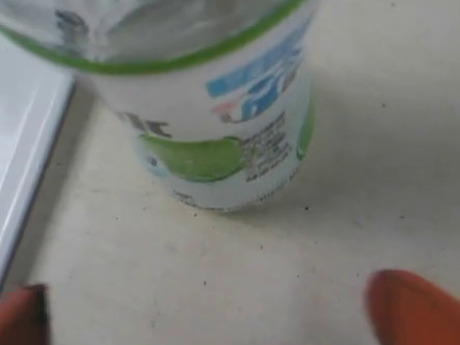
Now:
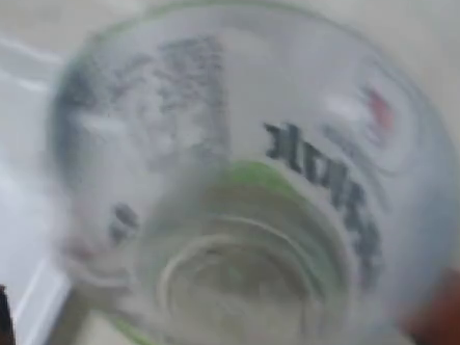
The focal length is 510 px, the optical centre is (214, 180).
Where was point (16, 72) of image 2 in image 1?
out of view
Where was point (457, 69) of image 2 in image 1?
out of view
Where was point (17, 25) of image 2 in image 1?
out of view
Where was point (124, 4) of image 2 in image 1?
out of view
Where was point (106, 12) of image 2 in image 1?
out of view
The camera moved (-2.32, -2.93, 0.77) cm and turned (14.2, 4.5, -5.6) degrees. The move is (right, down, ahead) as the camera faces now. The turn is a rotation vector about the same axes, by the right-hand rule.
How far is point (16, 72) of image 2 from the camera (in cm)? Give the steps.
Match in image 1: out of view, so can't triangulate
Depth by eye ≈ 26.2 cm
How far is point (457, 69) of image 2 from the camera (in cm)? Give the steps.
Match in image 1: out of view, so can't triangulate
Depth by eye ≈ 26.0 cm
